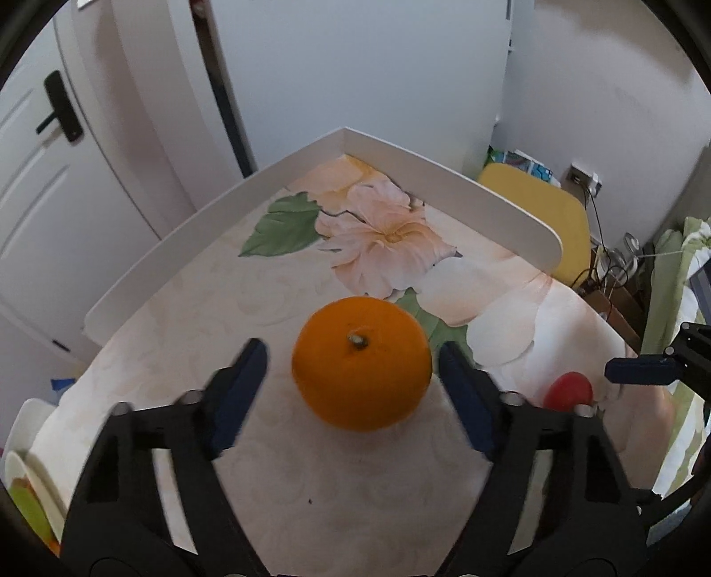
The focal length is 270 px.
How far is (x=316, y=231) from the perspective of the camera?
0.195m

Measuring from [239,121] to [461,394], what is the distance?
26.6 centimetres

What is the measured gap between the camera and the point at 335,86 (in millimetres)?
263

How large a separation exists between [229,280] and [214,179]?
188 mm

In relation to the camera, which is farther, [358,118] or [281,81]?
[358,118]

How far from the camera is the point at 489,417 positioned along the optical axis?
0.063 meters

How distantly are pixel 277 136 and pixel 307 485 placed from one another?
0.965 ft

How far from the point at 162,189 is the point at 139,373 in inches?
37.71

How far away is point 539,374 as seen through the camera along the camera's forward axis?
0.123 metres

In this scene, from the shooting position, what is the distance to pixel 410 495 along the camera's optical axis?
97 millimetres

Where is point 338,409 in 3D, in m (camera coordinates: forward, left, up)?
(0.094, 0.006, -0.052)

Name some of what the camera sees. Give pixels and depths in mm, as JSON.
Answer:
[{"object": "floral tablecloth", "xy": [276, 289], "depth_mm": 169}]

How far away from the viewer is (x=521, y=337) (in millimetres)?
137

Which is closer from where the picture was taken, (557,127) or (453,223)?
(453,223)

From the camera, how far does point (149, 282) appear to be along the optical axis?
156 mm

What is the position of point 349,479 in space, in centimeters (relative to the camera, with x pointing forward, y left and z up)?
(10.4, 0.2, -10.0)

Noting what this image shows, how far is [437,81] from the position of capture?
1.315 ft

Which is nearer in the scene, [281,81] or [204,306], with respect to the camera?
[204,306]
